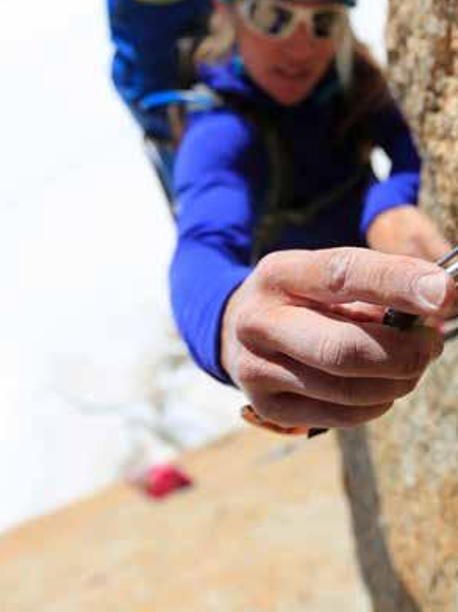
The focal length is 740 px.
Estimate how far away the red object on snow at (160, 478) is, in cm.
402.8
